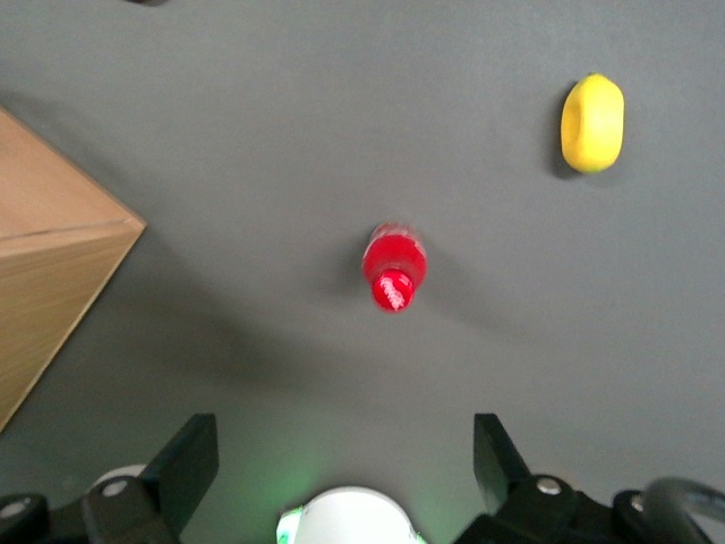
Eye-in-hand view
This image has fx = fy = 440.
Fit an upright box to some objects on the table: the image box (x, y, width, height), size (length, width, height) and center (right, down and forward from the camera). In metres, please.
red bottle: [362, 222, 65, 91], [0.047, 0.040, 0.181], [0.026, -0.017, 0.362] m
yellow soap bar: [561, 74, 63, 99], [0.082, 0.042, 0.050], [0.203, -0.134, 0.392] m

